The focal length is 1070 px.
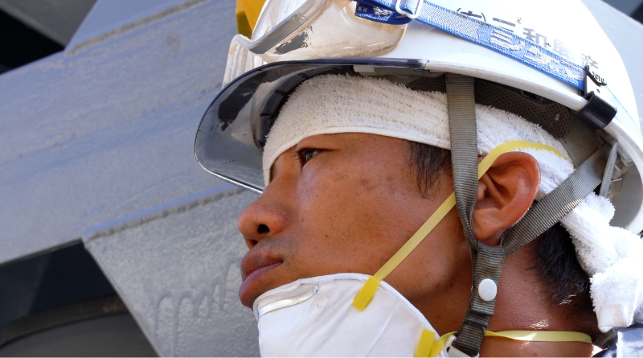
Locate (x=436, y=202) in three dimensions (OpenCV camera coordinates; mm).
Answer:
(243, 49, 2266)

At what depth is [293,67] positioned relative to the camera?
8.32ft

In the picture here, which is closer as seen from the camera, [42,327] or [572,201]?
[572,201]

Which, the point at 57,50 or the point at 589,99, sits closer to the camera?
the point at 589,99

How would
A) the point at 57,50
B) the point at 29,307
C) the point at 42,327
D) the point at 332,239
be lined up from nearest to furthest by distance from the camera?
the point at 332,239
the point at 42,327
the point at 29,307
the point at 57,50

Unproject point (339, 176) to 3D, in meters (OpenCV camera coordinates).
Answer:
(0.04, -0.01, 2.32)

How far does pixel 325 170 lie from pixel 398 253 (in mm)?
300

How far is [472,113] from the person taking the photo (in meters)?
2.33

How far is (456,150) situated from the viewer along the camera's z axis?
89.1 inches

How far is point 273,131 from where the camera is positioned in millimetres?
2793

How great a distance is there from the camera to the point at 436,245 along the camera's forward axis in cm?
221

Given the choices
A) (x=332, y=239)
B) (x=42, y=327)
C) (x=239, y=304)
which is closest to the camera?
(x=332, y=239)

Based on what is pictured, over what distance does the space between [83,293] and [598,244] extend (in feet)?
13.6

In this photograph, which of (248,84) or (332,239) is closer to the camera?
(332,239)

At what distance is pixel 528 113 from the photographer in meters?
2.47

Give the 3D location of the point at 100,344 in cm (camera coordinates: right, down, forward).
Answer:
(-84, 63, 406)

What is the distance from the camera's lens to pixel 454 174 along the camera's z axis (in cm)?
223

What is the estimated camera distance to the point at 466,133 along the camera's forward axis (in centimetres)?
229

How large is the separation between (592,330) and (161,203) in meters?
2.00

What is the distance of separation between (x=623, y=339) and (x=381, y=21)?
82 centimetres

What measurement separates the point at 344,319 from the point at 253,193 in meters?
1.76

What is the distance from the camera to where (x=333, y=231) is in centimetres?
223

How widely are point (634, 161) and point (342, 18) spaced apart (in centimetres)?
82
